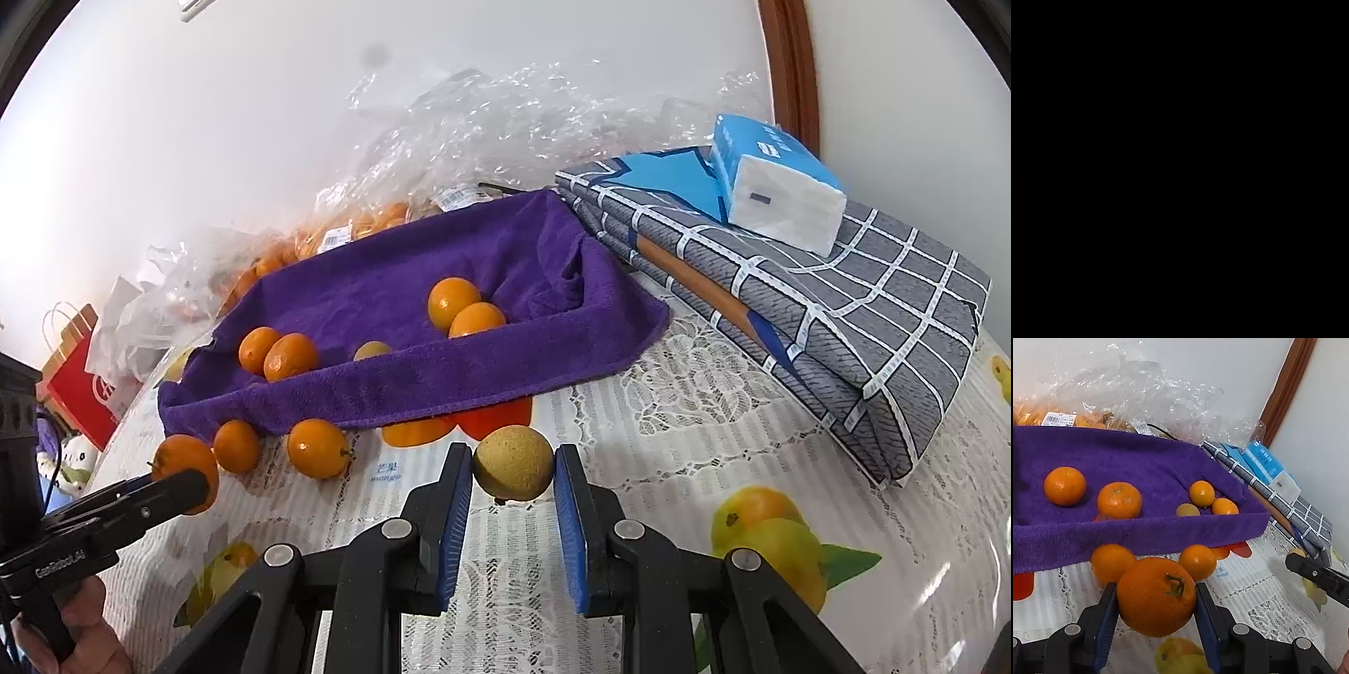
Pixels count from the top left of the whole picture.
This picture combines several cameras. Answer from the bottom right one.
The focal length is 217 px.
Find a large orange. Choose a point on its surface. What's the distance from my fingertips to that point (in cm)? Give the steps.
Where the fingertips would meet: at (1155, 589), depth ≈ 13.1 cm
Large orange: at (1156, 606), depth ≈ 9.9 cm
Forward = object depth - fingertip depth = 9.9 - 13.1 = -3.2 cm
Right of the fingertips ≈ 0.0 cm
Down from the fingertips ≈ 0.0 cm
Straight-line distance = √(forward² + right² + down²) = √((-3.2)² + 0.0² + 0.0²) = 3.2 cm
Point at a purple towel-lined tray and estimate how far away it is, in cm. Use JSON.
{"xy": [1107, 534], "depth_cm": 15.3}
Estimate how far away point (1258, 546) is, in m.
0.271
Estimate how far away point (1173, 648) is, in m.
0.135
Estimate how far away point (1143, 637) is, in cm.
13.5
